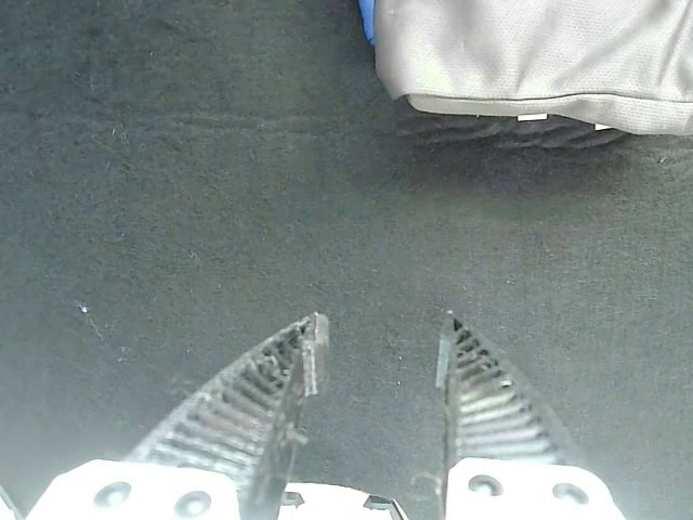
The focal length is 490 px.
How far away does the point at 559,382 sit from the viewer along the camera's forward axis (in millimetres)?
284

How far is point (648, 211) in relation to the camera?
0.893ft

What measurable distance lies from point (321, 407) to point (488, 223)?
0.142 m

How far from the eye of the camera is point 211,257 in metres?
0.277

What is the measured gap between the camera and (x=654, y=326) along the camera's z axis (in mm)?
280

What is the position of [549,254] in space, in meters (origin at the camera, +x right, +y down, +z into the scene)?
(0.116, 0.001, 0.275)

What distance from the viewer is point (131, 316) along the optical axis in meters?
0.282

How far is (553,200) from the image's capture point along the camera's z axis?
0.272m

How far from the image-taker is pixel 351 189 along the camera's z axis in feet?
0.891

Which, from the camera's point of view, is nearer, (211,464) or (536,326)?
(211,464)

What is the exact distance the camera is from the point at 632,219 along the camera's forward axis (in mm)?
273

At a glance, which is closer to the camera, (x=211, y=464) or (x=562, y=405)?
(x=211, y=464)

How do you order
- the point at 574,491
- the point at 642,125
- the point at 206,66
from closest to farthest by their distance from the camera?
the point at 574,491
the point at 642,125
the point at 206,66

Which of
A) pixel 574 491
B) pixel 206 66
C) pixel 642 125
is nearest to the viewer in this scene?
pixel 574 491

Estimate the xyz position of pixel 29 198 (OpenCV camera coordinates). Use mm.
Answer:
(-173, -30, 275)

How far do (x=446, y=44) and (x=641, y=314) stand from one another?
196 millimetres

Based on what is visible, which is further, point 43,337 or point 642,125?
point 43,337

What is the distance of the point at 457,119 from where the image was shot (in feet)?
0.874

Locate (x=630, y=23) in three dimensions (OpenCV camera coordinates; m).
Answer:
(0.112, -0.089, 0.190)

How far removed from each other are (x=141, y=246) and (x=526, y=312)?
0.220m

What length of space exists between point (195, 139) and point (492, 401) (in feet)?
0.728

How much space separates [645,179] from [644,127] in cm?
8.2

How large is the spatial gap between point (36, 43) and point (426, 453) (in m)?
0.314
